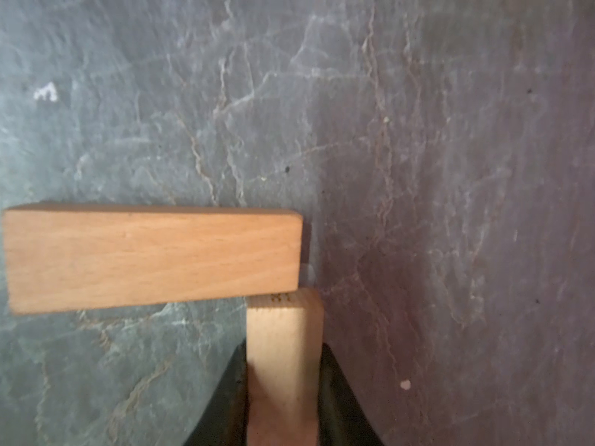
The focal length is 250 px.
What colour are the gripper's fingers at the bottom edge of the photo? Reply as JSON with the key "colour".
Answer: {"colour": "black"}
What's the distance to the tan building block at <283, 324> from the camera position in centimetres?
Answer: 8.3
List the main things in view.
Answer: Wooden blocks, gripper fingers, a dark veined surface
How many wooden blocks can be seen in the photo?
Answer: There are two wooden blocks.
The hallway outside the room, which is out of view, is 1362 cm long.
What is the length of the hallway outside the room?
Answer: 1362 cm
